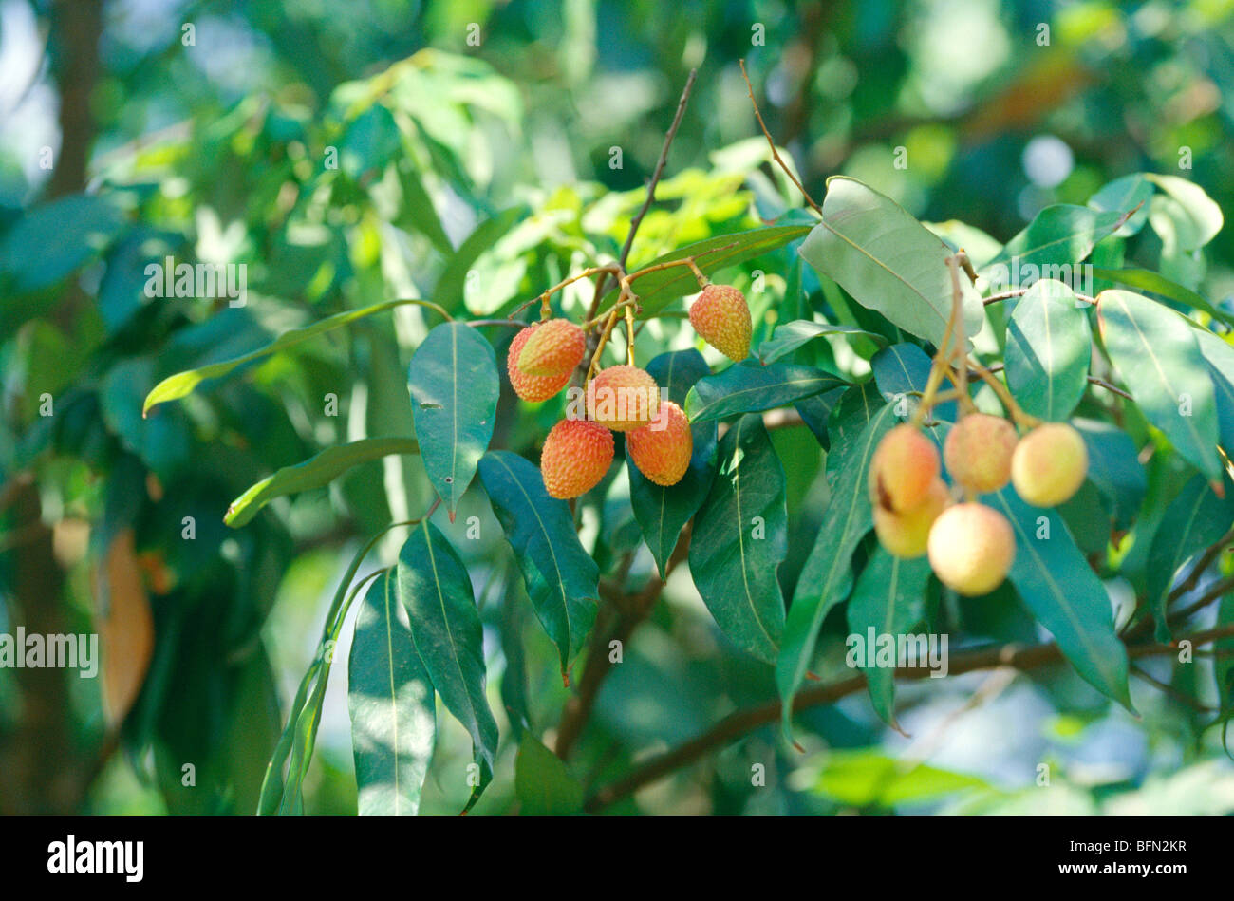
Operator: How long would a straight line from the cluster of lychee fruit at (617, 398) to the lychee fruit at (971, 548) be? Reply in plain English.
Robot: Approximately 17.3 cm.
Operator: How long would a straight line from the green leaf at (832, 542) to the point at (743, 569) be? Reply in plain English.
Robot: Approximately 7.2 cm.
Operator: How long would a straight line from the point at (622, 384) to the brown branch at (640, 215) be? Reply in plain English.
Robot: Approximately 8.1 cm.
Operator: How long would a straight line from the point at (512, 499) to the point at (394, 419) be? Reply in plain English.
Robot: Approximately 31.0 cm.
